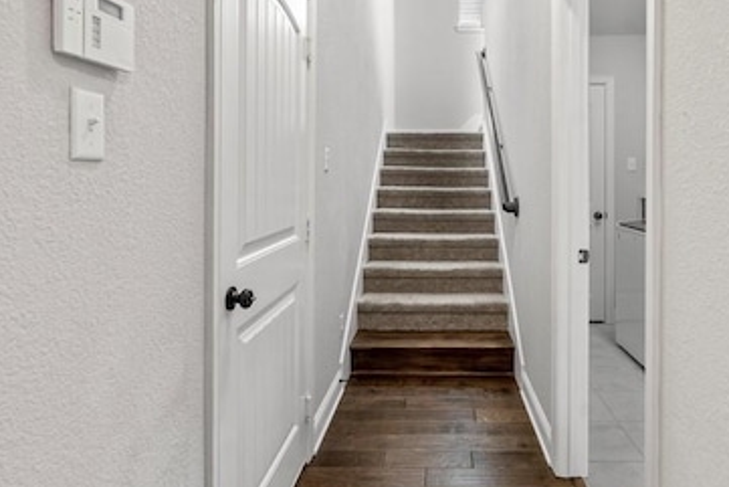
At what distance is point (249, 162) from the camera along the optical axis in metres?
1.66

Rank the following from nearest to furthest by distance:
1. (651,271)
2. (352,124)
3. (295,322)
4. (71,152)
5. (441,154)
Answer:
(71,152) < (651,271) < (295,322) < (352,124) < (441,154)

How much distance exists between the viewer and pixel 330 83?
2.71 metres

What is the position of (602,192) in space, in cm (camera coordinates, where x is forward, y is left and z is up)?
(463, -200, 43)

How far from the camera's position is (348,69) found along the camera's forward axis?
3198mm

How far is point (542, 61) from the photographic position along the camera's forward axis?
2.38 m

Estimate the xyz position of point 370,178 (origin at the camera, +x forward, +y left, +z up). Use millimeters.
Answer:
(4202, -62, 485)

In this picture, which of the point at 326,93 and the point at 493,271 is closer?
the point at 326,93

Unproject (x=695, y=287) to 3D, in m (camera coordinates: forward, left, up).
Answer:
(1.01, -0.61, -0.08)

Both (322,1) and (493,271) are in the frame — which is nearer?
(322,1)

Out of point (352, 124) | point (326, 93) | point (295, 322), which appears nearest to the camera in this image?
point (295, 322)

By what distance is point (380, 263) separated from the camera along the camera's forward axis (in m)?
3.96

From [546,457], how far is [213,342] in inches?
61.9

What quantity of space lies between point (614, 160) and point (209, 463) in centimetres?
418

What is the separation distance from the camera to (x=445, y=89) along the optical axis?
5695 mm

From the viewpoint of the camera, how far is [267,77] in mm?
1791

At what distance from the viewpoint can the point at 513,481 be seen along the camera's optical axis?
87.5 inches

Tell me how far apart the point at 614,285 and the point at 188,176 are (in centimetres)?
393

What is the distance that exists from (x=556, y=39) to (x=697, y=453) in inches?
62.2

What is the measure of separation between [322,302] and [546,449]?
1115 mm

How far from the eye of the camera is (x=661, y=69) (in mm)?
1096

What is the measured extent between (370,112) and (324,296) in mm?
1900
